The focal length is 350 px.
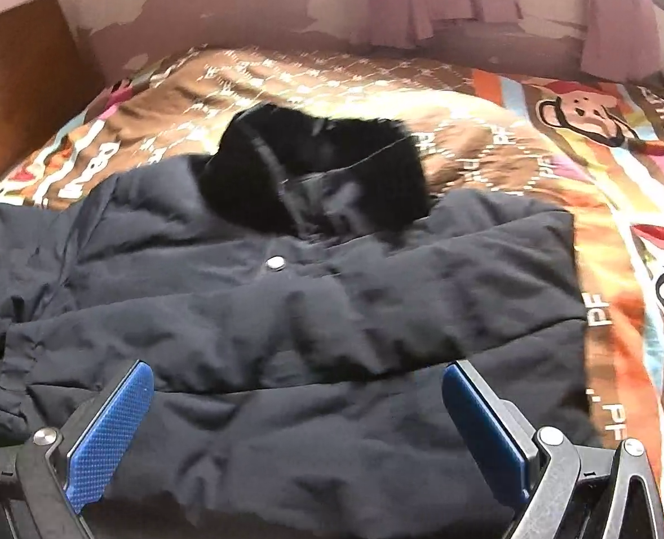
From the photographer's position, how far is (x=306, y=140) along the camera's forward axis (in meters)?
0.37

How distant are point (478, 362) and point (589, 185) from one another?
0.31m

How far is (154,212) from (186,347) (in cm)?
16.6

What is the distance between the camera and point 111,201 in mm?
323

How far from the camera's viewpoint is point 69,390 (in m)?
0.19

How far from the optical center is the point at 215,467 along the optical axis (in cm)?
18.1

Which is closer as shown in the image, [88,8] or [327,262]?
[327,262]

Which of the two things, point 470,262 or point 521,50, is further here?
point 521,50

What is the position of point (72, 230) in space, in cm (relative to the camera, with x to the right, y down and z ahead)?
(-28.7, -4.4, 30.6)

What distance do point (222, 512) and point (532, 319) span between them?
22.9cm

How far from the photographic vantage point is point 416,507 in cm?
15.6

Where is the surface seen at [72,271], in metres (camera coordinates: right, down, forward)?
(-0.250, 0.003, 0.270)

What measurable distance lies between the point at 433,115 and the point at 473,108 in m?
0.06

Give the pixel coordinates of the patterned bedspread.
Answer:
(642, 222)

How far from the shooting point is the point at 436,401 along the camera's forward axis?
0.20m

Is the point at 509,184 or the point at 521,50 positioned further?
the point at 521,50

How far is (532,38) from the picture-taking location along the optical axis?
73.8 centimetres

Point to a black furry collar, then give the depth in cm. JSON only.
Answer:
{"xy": [315, 170], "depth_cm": 37.8}

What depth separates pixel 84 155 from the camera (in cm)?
54.6
